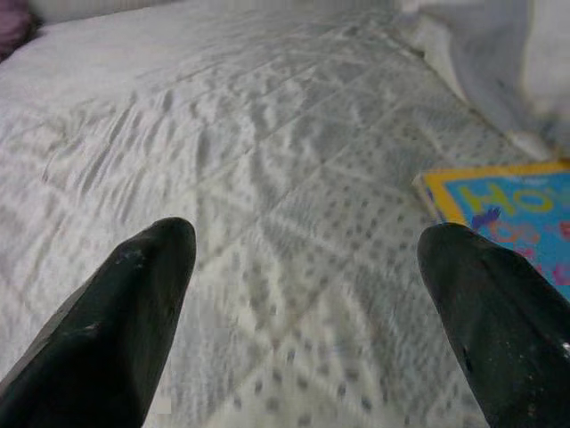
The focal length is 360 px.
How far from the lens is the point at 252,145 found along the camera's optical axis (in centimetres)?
45.2

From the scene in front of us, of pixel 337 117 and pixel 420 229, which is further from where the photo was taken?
pixel 337 117

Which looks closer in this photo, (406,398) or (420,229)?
(406,398)

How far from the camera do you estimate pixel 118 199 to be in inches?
16.10

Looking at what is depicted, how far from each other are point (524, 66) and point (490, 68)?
0.160 ft

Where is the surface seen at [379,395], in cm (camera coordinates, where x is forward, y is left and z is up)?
(22.2, -5.7, -11.2)

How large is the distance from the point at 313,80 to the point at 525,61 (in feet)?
0.986

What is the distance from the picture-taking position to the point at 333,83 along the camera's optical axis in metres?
0.557

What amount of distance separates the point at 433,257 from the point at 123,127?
0.550m

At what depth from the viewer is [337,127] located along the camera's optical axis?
458mm

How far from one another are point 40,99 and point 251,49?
16.28 inches

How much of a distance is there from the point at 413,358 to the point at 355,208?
14.8 centimetres

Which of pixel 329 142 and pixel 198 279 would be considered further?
pixel 329 142

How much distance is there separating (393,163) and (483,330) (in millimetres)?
335

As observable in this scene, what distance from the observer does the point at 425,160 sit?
15.32 inches

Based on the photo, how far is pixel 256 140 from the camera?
460mm

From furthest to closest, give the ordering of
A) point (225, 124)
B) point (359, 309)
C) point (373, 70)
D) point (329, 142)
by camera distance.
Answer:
point (373, 70)
point (225, 124)
point (329, 142)
point (359, 309)

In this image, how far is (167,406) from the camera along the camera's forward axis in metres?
0.235

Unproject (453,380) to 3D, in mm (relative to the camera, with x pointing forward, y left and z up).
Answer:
(222, -102, -103)

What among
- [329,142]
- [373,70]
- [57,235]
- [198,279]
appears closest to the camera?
[198,279]

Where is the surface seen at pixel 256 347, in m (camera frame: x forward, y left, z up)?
(0.256, 0.021, -0.094)

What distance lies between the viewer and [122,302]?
2.47 inches

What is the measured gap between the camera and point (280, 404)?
0.226 meters
